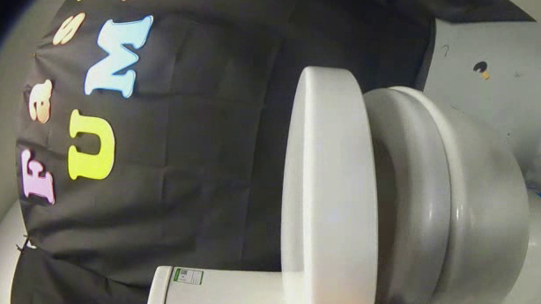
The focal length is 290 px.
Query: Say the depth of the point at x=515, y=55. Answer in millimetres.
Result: 502mm
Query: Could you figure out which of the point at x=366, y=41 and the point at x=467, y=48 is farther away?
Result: the point at x=366, y=41
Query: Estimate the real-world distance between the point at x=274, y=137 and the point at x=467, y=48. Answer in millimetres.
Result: 736mm
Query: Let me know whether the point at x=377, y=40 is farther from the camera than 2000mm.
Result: no
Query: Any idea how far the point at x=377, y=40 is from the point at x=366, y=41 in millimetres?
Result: 41mm
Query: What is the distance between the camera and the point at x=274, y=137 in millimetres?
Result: 1055mm
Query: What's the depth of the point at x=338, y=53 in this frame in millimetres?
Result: 967mm
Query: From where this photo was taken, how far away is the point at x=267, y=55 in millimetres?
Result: 992mm
